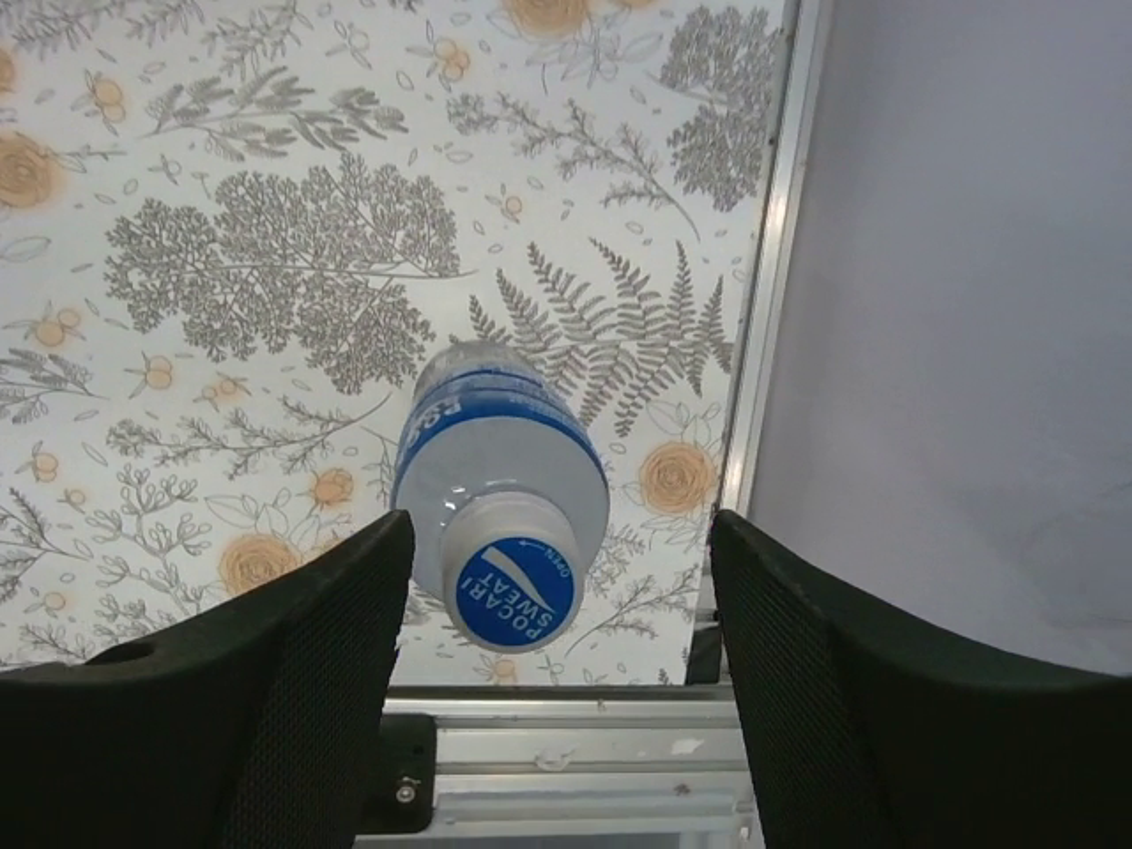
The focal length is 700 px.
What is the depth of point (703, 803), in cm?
41.7
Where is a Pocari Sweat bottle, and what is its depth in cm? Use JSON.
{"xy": [501, 485], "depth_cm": 16.7}
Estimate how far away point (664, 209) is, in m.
0.33
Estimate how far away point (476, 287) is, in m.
0.33
